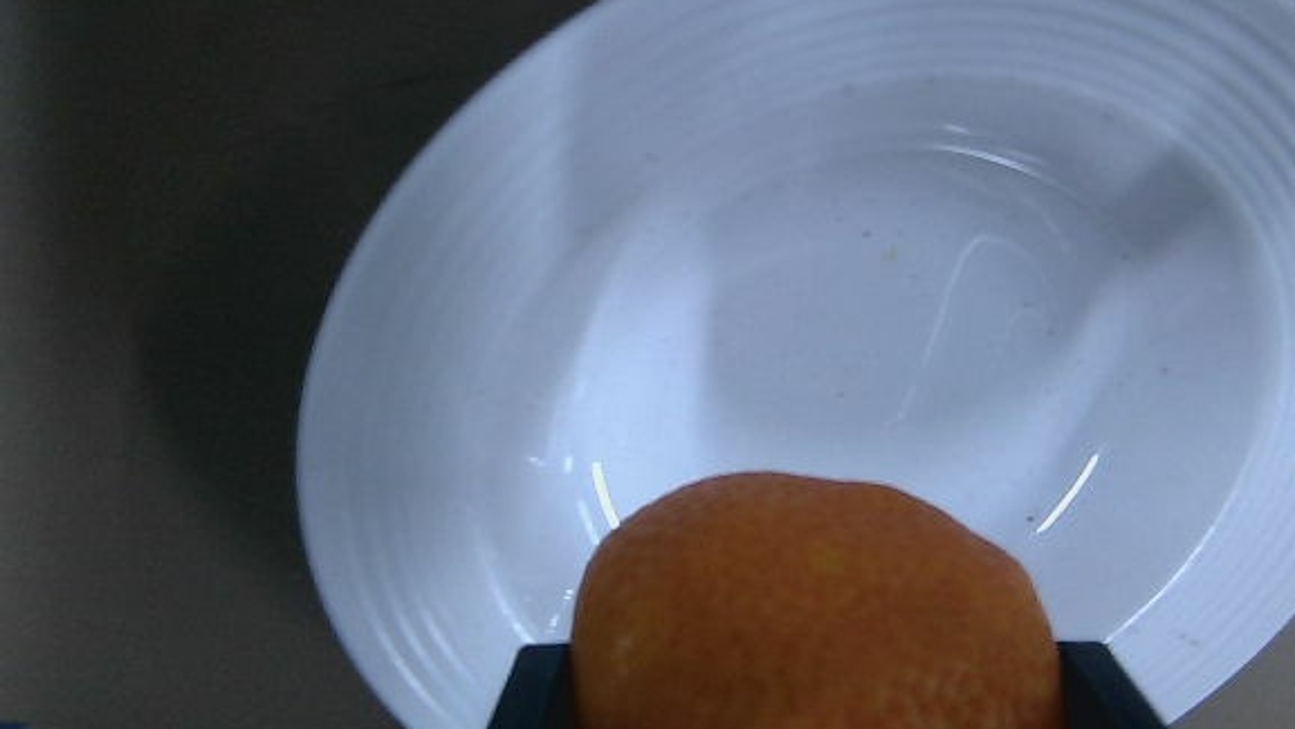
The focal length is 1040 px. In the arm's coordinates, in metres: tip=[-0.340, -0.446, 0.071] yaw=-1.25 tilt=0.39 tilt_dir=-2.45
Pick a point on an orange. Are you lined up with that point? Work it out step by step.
Orange: at (815, 671)
Where the gripper would land: (729, 426)
Offset right in the image ~ -0.001 m
Offset up in the image ~ 0.018 m (as if seen from straight overhead; perspective puts the point's pixel below the landing spot)
Image right, in the arm's axes = (cos(yaw), sin(yaw)) = (cos(-1.25), sin(-1.25)) = (0.315, -0.949)
Image up, in the arm's axes = (-sin(yaw), cos(yaw)) = (0.949, 0.315)
Move = offset right * image right + offset up * image up = -0.001 * (0.315, -0.949) + 0.018 * (0.949, 0.315) = (0.017, 0.007) m
Target = tip + move = (-0.340, -0.446) + (0.017, 0.007) = (-0.323, -0.439) m
Length of the move = sqrt(0.017**2 + 0.007**2) = 0.018 m
Lined up (within 0.02 m)? 0.018 < 0.02, so yes
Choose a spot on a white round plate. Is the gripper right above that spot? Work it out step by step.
White round plate: at (995, 207)
Where the gripper would land: (729, 426)
Offset right in the image ~ 0.053 m
Offset up in the image ~ 0.050 m
Image right, in the arm's axes = (cos(yaw), sin(yaw)) = (cos(-1.25), sin(-1.25)) = (0.315, -0.949)
Image up, in the arm's axes = (-sin(yaw), cos(yaw)) = (0.949, 0.315)
Move = offset right * image right + offset up * image up = 0.053 * (0.315, -0.949) + 0.050 * (0.949, 0.315) = (0.064, -0.035) m
Target = tip + move = (-0.340, -0.446) + (0.064, -0.035) = (-0.276, -0.481) m
Length of the move = sqrt(0.064**2 + (-0.035)**2) = 0.073 m
Lined up (within 0.02 m)? 0.073 >= 0.02, so no
